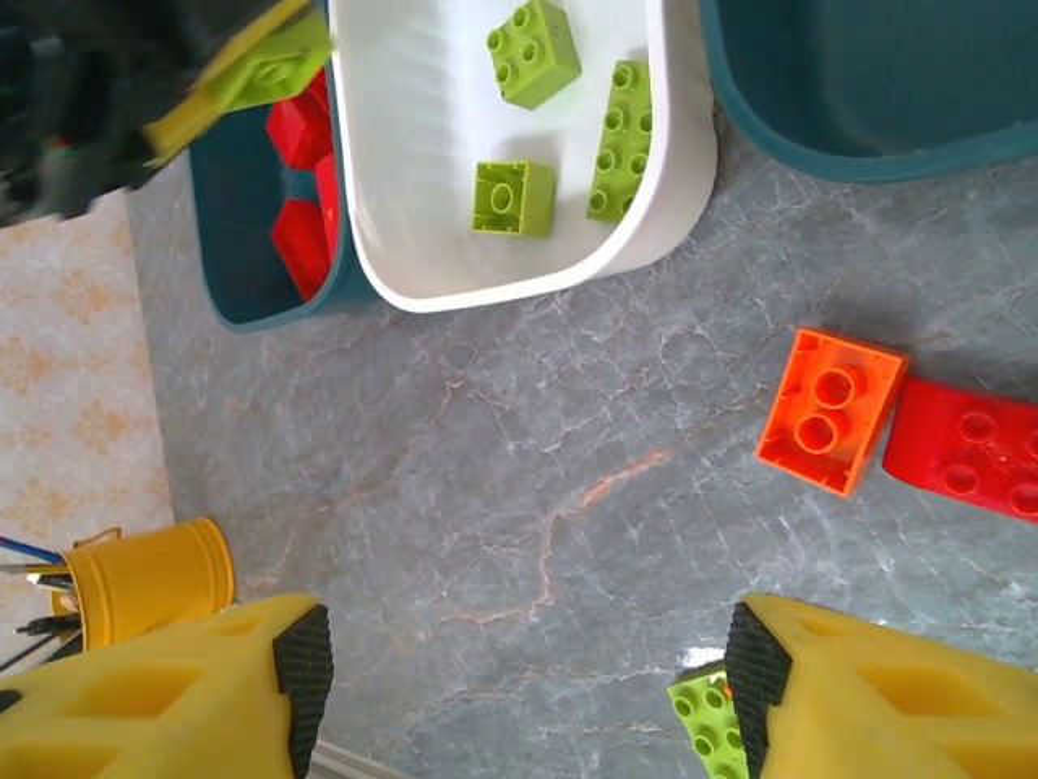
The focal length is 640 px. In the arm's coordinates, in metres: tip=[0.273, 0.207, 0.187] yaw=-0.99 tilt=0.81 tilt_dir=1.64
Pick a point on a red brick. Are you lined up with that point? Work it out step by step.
Red brick: pixel (969, 448)
Going straight down, the gripper lands at: (845, 461)
Gap right in the picture ≈ 0.034 m
Gap up in the picture ≈ 0.008 m
Picture right, in the arm's axes = (cos(yaw), sin(yaw)) = (cos(-0.99), sin(-0.99)) = (0.549, -0.836)
Picture up, in the arm's axes = (-sin(yaw), cos(yaw)) = (0.836, 0.549)
Move = gap right · picture right + gap up · picture up = 0.034 · (0.549, -0.836) + 0.008 · (0.836, 0.549) = (0.025, -0.024) m
Target = tip + move = (0.273, 0.207) + (0.025, -0.024) = (0.298, 0.183) m
Length of the move = √(0.025² + (-0.024)²) = 0.035 m
Lined up (within 0.02 m)? 0.035 ≥ 0.02, so no
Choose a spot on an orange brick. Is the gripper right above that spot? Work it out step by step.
Orange brick: pixel (831, 411)
Going straight down, the gripper lands at: (845, 461)
Gap right in the picture ≈ -0.004 m
Gap up in the picture ≈ 0.016 m
Picture right, in the arm's axes = (cos(yaw), sin(yaw)) = (cos(-0.99), sin(-0.99)) = (0.549, -0.836)
Picture up, in the arm's axes = (-sin(yaw), cos(yaw)) = (0.836, 0.549)
Move = gap right · picture right + gap up · picture up = -0.004 · (0.549, -0.836) + 0.016 · (0.836, 0.549) = (0.011, 0.012) m
Target = tip + move = (0.273, 0.207) + (0.011, 0.012) = (0.284, 0.219) m
Length of the move = √(0.011² + 0.012²) = 0.016 m
Lined up (within 0.02 m)? 0.016 < 0.02, so yes
